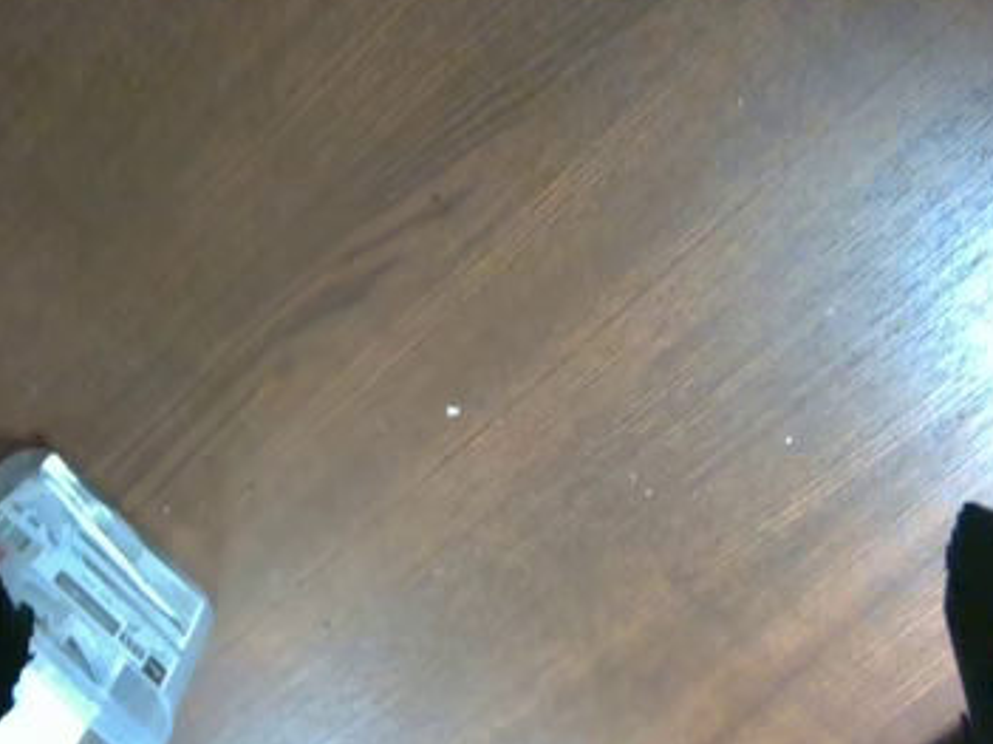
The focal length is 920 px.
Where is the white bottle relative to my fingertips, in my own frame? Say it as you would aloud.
one hundred twenty-five millimetres left, two hundred ten millimetres down and one hundred ninety-three millimetres forward

